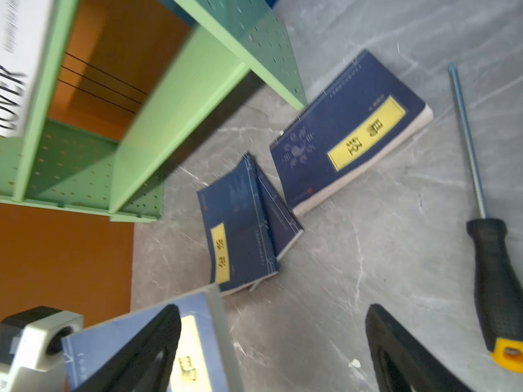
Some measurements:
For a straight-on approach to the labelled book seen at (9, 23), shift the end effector 22 centimeters to the left and 12 centimeters up.
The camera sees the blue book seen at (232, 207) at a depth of 38 centimeters.
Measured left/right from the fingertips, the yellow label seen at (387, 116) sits 13 centimeters to the right.
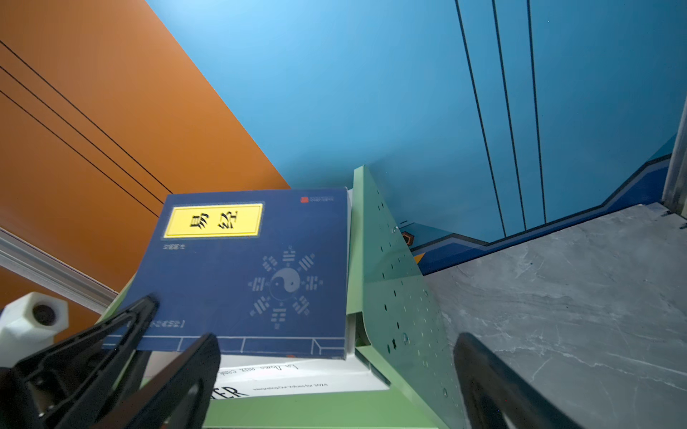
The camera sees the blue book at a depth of 20 centimeters.
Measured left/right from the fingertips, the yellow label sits 13 centimeters to the left.
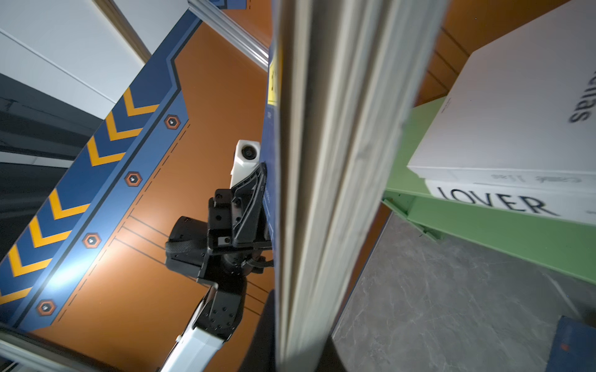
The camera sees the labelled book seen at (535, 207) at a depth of 18 centimeters.
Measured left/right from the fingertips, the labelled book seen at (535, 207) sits 21 centimeters to the right.
